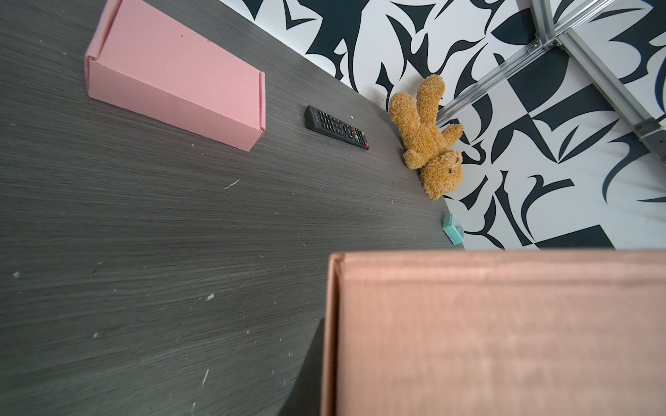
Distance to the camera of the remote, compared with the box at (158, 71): farther.
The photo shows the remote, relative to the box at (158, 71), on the right.
